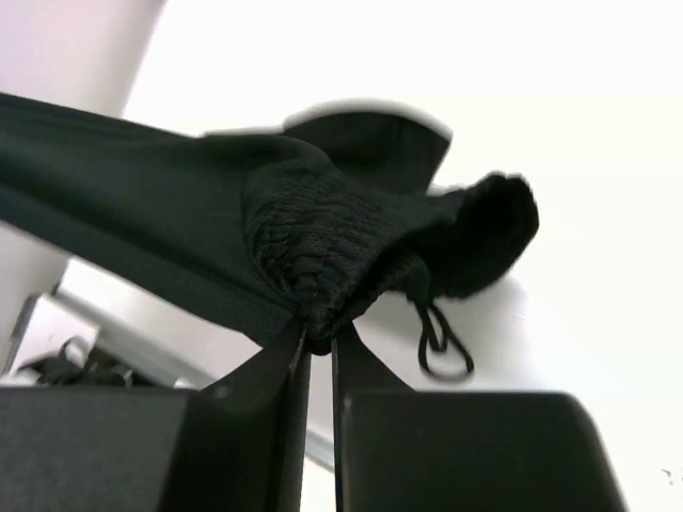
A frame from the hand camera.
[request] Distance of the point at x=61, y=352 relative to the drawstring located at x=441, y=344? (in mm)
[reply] about 558 mm
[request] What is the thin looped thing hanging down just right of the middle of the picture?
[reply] It looks like a dark cord or drawstring hanging in a loop.
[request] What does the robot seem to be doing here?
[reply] Handling a piece of dark fabric
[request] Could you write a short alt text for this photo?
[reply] A dark gripper pinches a bunched piece of black fabric above a white surface.
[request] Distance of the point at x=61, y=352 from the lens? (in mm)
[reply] about 624 mm
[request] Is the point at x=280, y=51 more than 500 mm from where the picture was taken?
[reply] yes
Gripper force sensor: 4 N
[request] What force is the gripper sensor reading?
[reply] 4 N
